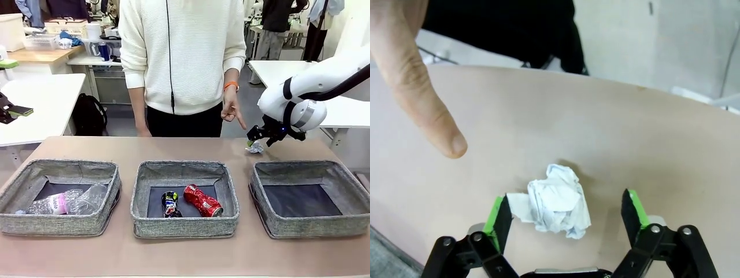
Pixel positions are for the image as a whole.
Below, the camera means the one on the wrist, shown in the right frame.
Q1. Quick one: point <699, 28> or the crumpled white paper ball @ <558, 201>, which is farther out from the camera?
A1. Point <699, 28> is further.

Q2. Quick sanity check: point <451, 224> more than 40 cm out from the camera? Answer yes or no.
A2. No.

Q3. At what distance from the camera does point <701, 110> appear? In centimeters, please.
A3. About 13.8 cm.

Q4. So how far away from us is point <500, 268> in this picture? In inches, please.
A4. About 2.9 in.

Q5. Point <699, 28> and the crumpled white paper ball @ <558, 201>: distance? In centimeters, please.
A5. About 128.5 cm.

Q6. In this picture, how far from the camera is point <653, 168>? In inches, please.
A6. Roughly 6.0 in.

